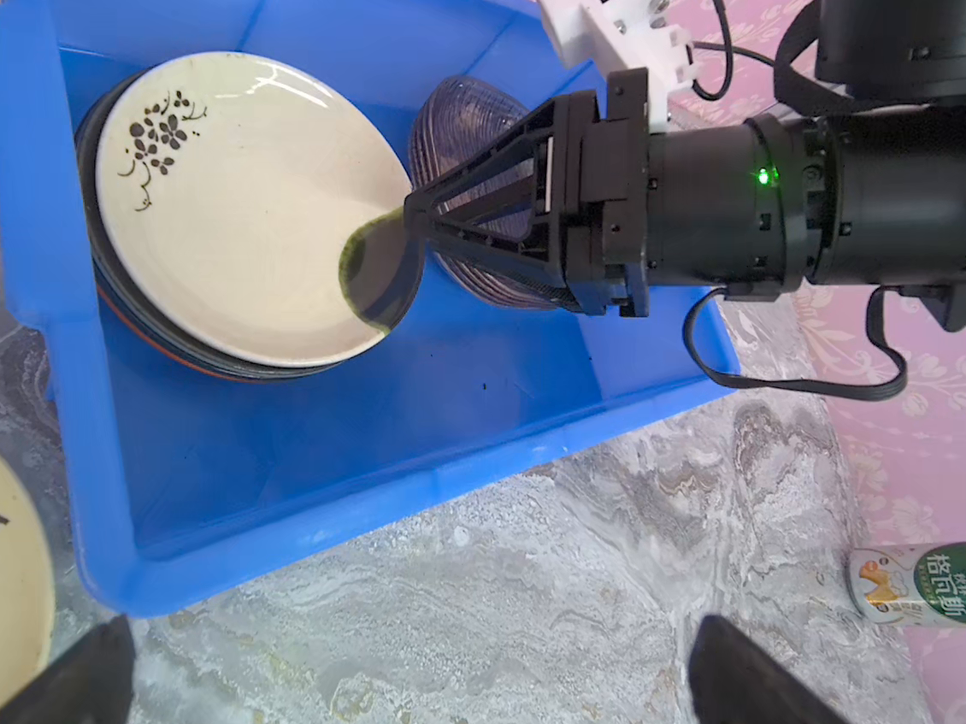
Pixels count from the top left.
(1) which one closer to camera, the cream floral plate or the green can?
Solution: cream floral plate
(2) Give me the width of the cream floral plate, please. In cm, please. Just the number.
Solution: 12.5
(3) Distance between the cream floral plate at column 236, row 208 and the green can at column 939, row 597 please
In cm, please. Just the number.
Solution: 64.5
